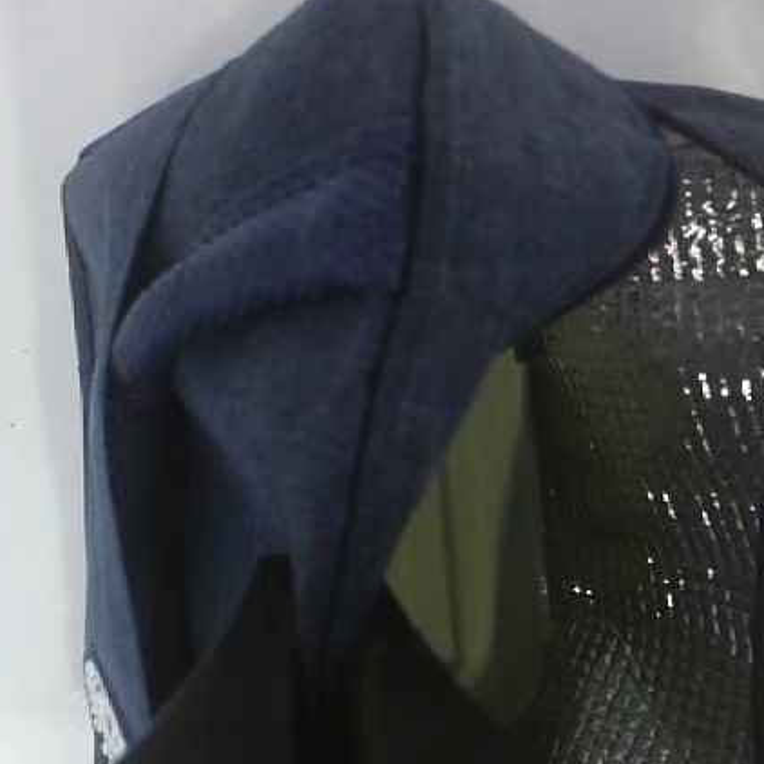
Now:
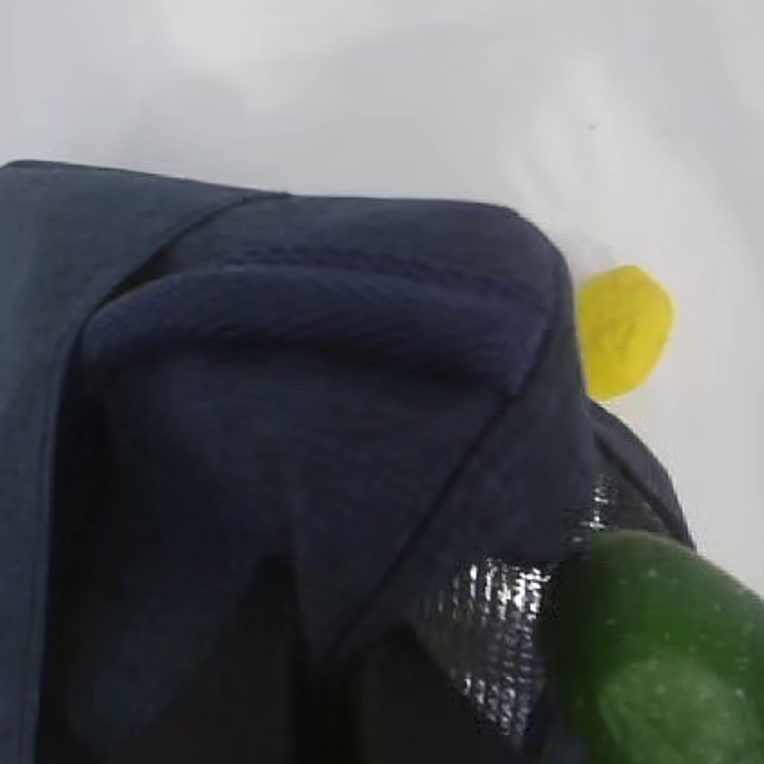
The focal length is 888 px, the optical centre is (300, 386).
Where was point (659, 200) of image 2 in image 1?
out of view
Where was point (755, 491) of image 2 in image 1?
out of view
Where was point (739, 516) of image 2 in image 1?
out of view
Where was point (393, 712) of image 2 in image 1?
on the gripper
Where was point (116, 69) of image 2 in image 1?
out of view
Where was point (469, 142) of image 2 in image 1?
out of view
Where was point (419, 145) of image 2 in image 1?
out of view
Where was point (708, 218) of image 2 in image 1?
out of view
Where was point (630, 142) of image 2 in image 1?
out of view
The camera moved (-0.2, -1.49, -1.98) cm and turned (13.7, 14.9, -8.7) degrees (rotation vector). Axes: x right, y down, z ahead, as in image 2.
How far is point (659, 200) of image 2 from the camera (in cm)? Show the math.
Same point in image 1: out of view, so can't triangulate
Depth: about 36.8 cm
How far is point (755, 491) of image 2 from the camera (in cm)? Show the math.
Same point in image 1: out of view, so can't triangulate
Depth: about 36.1 cm
